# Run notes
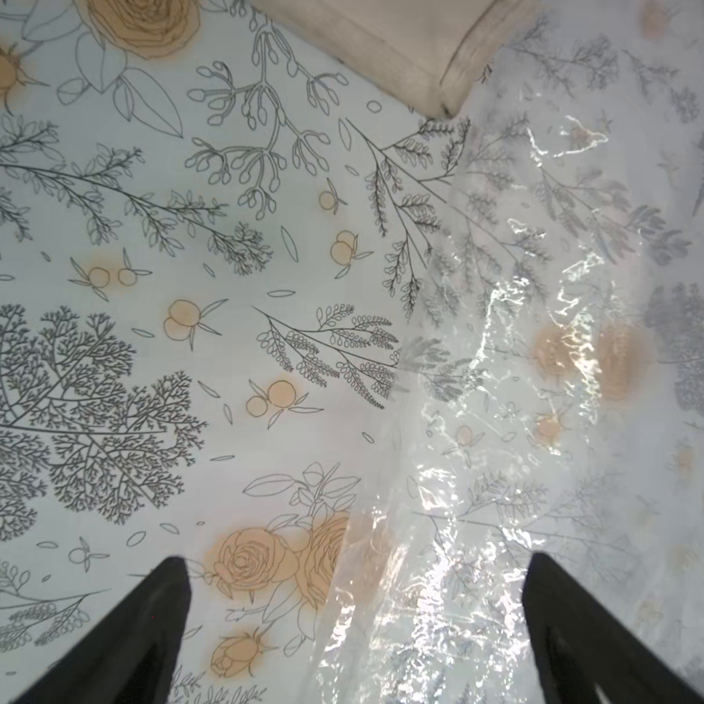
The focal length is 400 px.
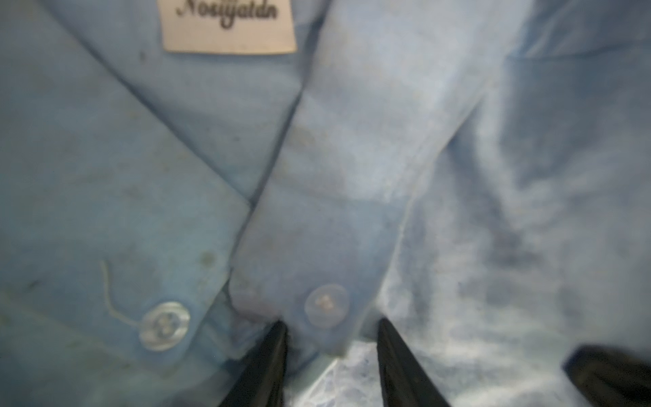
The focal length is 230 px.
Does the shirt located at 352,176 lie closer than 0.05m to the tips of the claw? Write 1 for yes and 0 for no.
0
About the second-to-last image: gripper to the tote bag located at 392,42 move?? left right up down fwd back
Right: 0.016m; up: 0.118m; forward: 0.123m.
